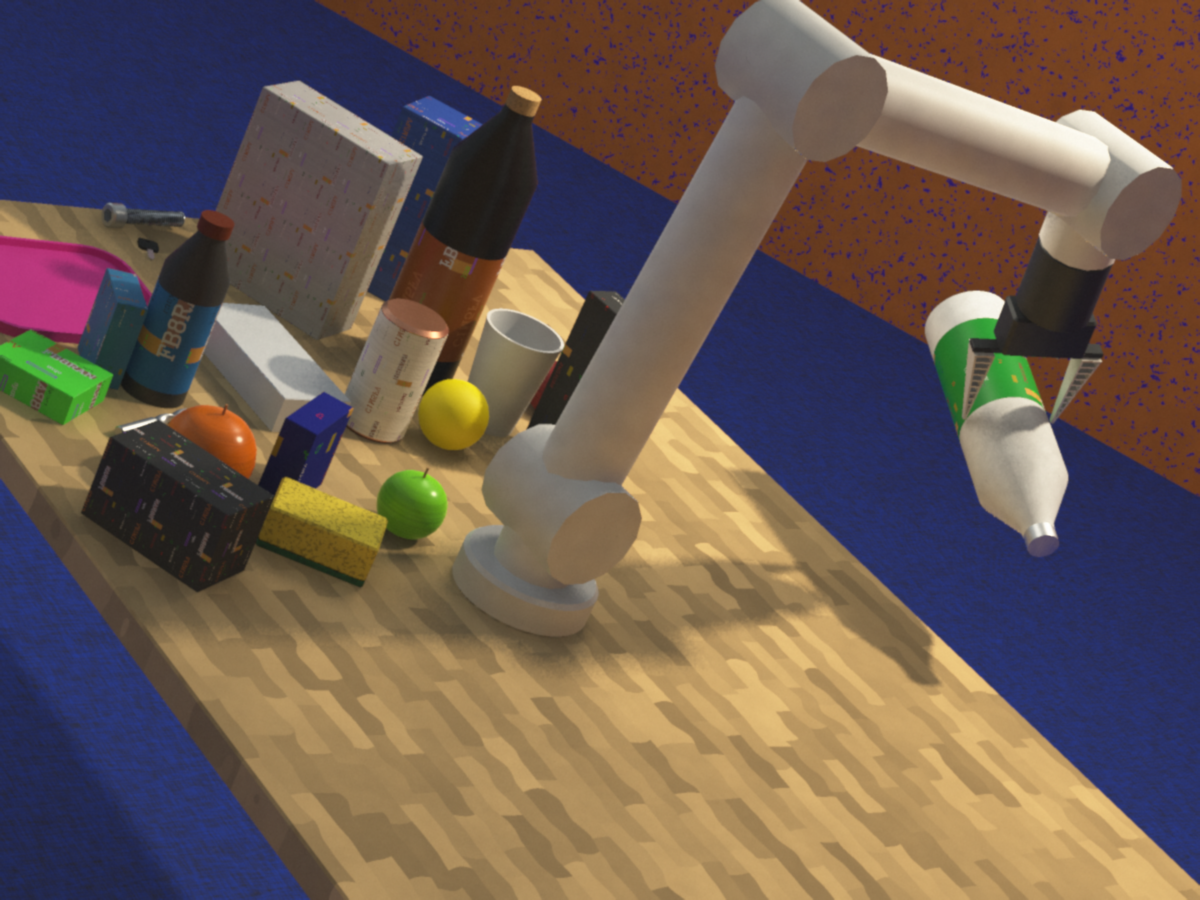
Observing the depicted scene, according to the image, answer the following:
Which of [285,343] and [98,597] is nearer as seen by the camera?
[98,597]

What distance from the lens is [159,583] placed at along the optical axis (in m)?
2.135

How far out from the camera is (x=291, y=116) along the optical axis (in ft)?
8.542

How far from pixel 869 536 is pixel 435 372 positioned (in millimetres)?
2163

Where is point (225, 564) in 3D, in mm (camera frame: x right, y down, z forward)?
(-299, 91, 2162)

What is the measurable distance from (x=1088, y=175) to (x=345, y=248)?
716 mm

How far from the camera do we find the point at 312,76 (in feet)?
18.251

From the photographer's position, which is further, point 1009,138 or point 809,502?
point 809,502

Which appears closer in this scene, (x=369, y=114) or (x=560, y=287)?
(x=560, y=287)

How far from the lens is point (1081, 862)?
2.355 m

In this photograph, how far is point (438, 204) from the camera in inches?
101.08

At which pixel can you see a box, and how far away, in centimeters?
(312, 207), 261.5 centimeters

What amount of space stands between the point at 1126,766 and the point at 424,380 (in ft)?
7.055

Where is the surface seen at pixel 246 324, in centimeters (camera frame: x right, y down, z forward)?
(-33.0, -11.7, 252.4)

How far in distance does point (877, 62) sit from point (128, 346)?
705 mm

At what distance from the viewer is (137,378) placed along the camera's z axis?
2382 millimetres

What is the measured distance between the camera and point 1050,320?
250.4 centimetres

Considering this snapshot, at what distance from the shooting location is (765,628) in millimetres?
2499
